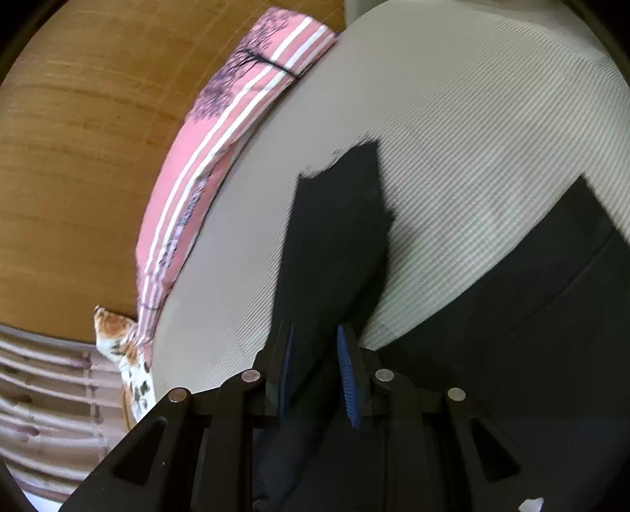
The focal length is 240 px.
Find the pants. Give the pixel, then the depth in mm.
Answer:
(334, 244), 174 mm

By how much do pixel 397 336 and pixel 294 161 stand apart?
0.611 feet

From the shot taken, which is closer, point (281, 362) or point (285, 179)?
point (281, 362)

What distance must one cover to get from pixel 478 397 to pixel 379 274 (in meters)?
0.093

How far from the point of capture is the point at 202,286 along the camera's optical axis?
347 mm

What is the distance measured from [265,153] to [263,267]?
0.146 m

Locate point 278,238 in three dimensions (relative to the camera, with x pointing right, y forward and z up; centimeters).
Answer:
(-3.3, 22.3, 2.8)

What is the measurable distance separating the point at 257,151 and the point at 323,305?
22.7 cm

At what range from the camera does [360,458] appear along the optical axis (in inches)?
4.83

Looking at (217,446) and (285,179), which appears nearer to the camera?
(217,446)

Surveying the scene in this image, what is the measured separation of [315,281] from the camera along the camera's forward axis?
0.181 meters

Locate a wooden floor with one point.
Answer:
(78, 157)

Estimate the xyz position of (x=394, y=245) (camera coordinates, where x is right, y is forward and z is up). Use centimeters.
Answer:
(4.8, 14.0, 1.4)

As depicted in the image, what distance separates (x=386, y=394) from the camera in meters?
0.070

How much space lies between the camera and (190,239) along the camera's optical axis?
38.5cm

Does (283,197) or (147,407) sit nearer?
(283,197)

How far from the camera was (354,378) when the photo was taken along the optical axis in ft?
0.256

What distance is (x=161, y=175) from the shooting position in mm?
333

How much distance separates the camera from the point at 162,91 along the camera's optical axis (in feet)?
0.947
